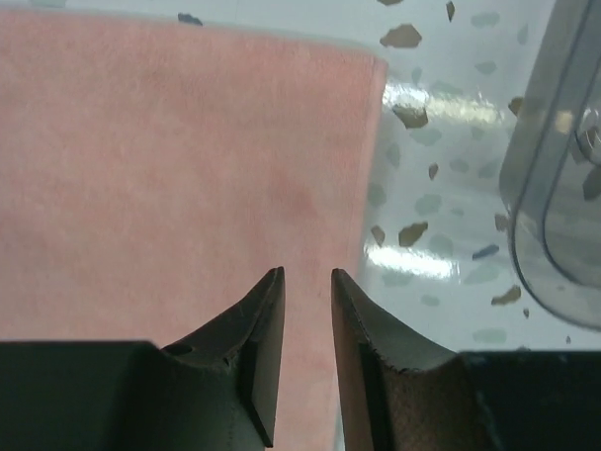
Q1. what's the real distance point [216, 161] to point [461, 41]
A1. approx 0.15 m

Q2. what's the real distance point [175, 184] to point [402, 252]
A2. approx 0.14 m

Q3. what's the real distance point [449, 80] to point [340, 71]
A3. approx 0.06 m

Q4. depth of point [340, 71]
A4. Point [340, 71] sits about 0.21 m away.

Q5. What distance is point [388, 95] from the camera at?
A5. Close to 0.21 m.

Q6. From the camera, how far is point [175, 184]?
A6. 0.23 m, roughly.

